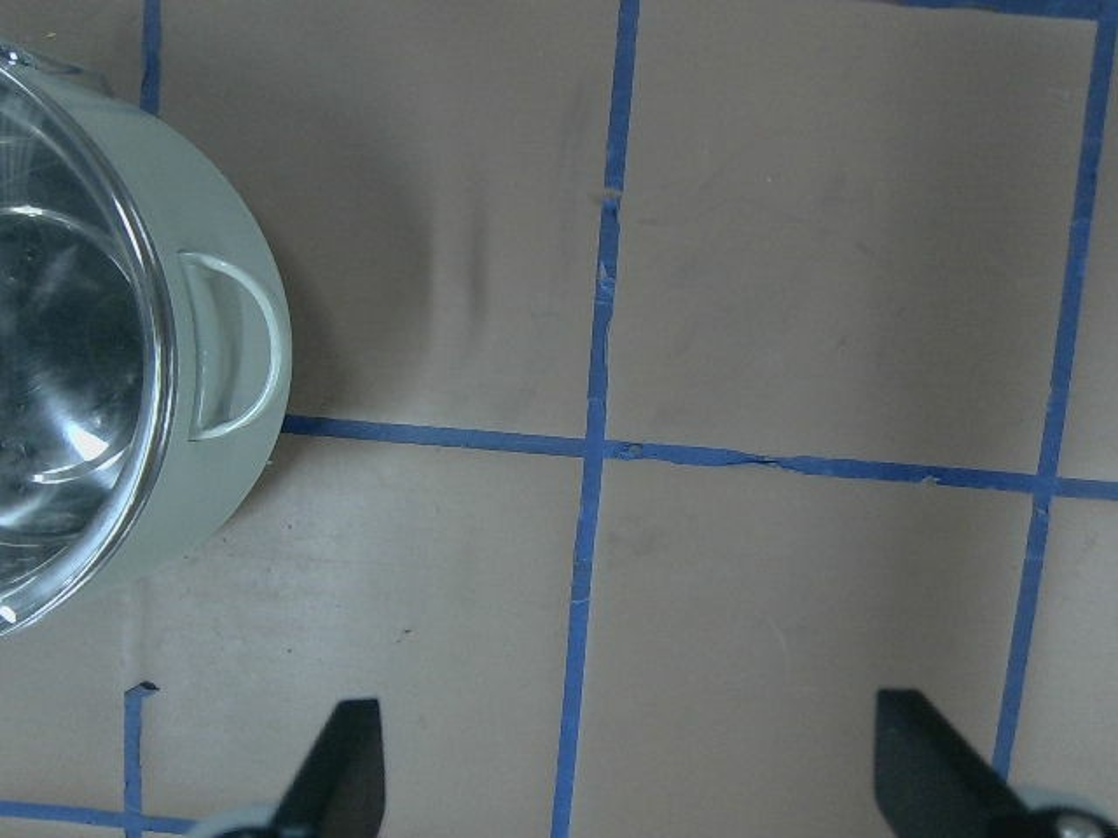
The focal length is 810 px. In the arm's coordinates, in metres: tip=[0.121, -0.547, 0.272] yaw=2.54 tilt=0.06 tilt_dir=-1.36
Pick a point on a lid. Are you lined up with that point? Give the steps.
Lid: pixel (82, 292)
Where the gripper would land: (609, 502)
Gap right in the image ≈ -0.249 m
Gap up in the image ≈ 0.110 m
Image right, in the arm's axes = (cos(yaw), sin(yaw)) = (cos(2.54), sin(2.54)) = (-0.824, 0.566)
Image up, in the arm's axes = (-sin(yaw), cos(yaw)) = (-0.566, -0.824)
Move = gap right × image right + gap up × image up = -0.249 × (-0.824, 0.566) + 0.110 × (-0.566, -0.824) = (0.143, -0.232) m
New position = tip + move = (0.121, -0.547) + (0.143, -0.232) = (0.264, -0.779) m
Distance to move = √(0.143² + (-0.232)²) = 0.273 m
Lined up (within 0.02 m)? 0.273 ≥ 0.02, so no
